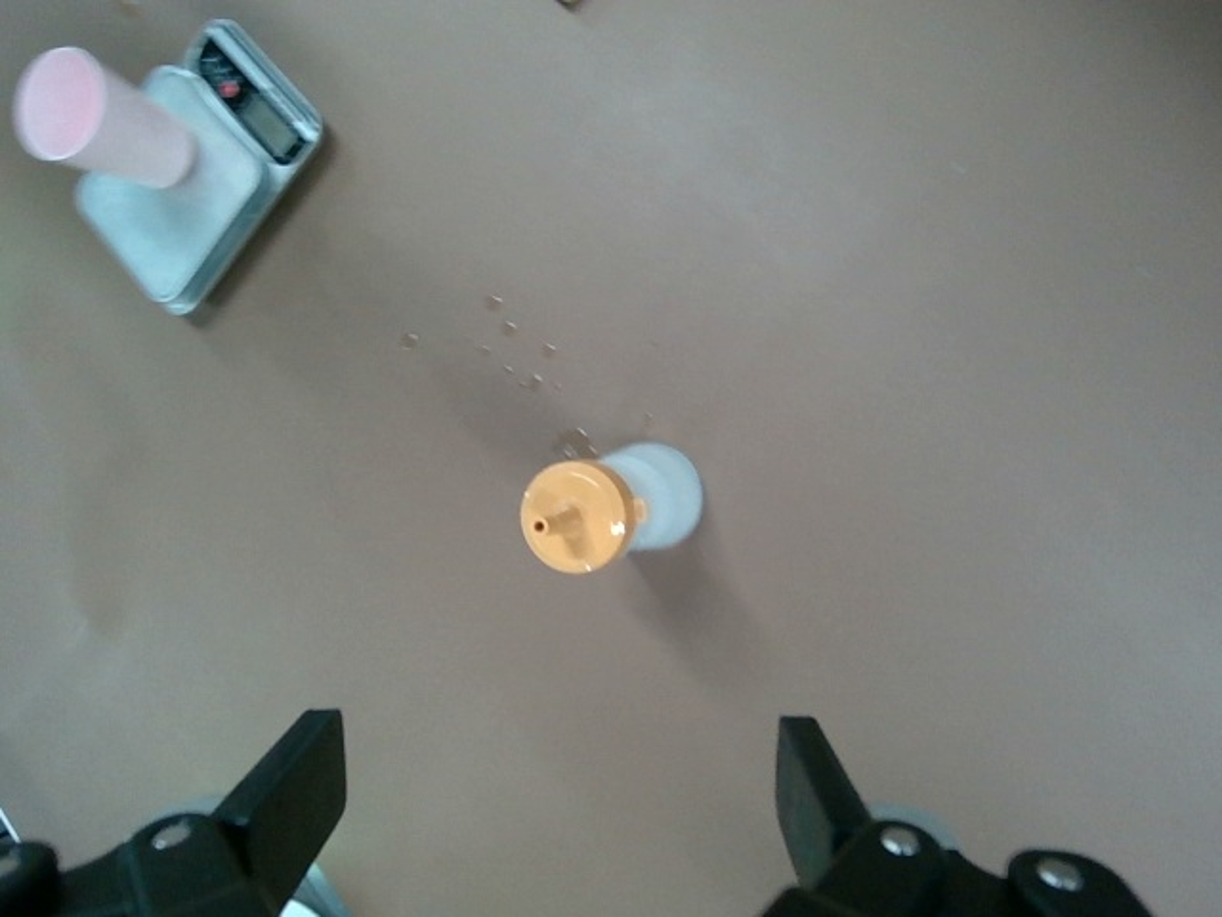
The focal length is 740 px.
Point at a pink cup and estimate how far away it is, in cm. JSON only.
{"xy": [79, 115], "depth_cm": 49.6}
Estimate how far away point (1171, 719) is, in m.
0.408
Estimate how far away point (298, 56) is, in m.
0.586
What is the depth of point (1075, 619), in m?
0.422
